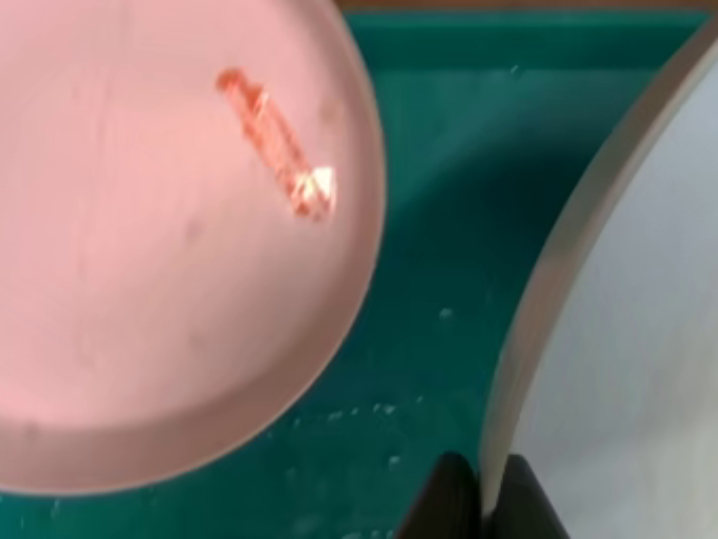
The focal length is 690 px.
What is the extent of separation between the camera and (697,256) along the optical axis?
90 mm

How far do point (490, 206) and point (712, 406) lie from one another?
0.453 feet

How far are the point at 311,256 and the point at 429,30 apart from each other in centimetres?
8.3

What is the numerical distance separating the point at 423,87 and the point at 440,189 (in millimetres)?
34

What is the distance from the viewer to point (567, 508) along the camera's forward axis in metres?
0.100

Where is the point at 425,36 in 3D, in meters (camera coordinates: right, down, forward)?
(0.022, -0.077, 0.223)

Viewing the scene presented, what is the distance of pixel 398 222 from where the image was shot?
23.0cm

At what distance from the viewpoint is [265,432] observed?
0.778ft

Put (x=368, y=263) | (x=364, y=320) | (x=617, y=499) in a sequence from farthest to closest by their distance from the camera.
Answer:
(x=364, y=320) > (x=368, y=263) > (x=617, y=499)

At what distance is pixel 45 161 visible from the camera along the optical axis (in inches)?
9.02

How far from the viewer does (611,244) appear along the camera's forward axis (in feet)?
0.293

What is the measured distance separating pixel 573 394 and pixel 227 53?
0.162 m

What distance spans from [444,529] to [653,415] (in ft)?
0.141

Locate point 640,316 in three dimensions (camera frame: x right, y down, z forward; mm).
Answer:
(40, 7, 92)

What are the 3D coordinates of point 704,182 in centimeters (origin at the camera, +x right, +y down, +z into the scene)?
(4.7, -1.2, 8.7)

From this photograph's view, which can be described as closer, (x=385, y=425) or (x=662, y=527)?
(x=662, y=527)

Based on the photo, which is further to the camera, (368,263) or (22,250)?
(22,250)

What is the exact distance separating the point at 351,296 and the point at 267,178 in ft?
0.153

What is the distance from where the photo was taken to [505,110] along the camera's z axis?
226 millimetres

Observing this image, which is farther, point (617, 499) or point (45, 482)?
point (45, 482)

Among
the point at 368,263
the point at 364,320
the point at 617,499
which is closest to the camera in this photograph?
the point at 617,499

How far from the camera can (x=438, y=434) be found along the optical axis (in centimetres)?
23.2

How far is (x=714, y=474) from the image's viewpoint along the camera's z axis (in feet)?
0.326
